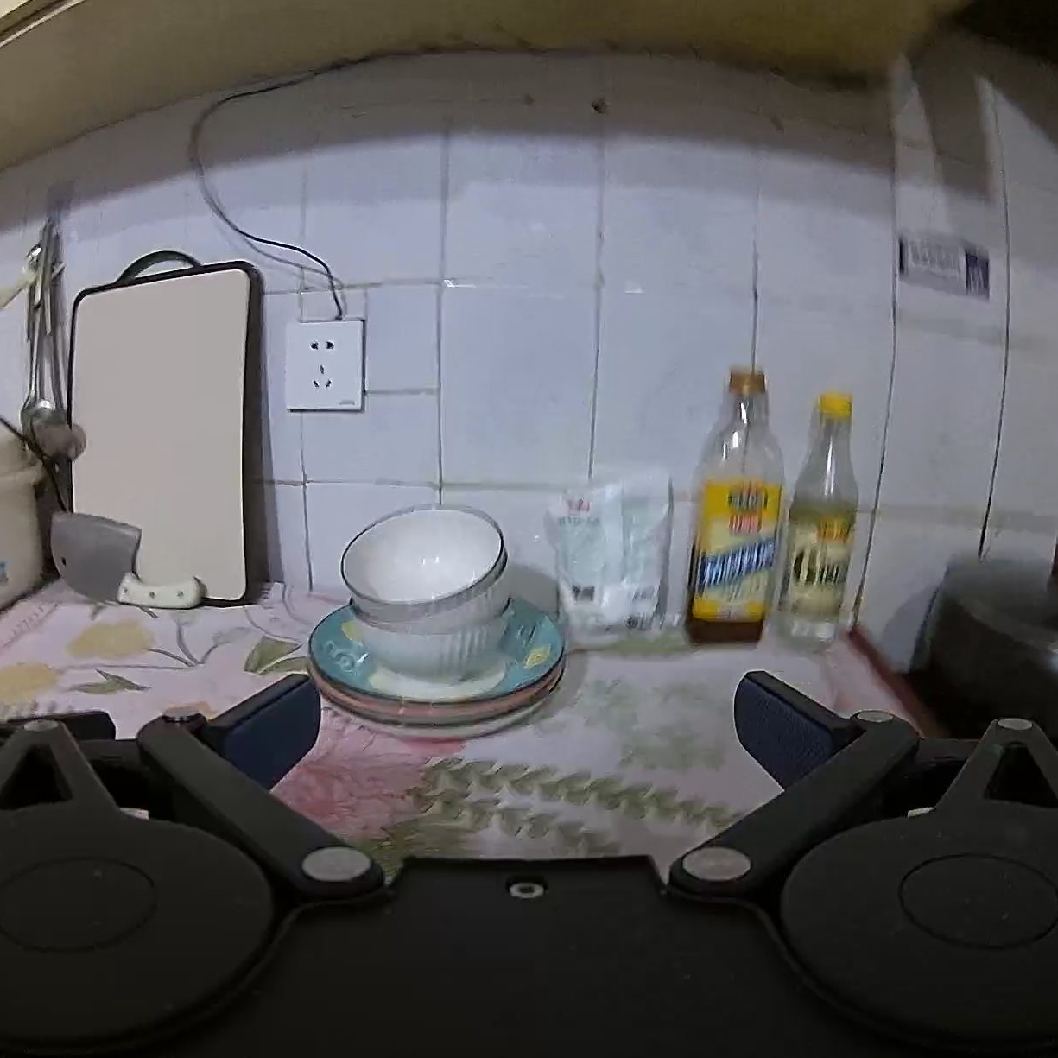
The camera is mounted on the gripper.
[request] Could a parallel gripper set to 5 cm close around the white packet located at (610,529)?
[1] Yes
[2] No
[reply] 2
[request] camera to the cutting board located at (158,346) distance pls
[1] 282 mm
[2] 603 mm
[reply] 2
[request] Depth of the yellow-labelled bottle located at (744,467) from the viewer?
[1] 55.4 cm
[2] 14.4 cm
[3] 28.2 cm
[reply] 1
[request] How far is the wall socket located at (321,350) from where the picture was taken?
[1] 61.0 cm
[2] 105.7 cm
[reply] 1
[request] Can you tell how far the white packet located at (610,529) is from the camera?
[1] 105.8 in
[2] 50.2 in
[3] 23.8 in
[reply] 3
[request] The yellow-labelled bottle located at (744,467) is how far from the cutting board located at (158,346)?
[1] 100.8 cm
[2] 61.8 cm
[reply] 2
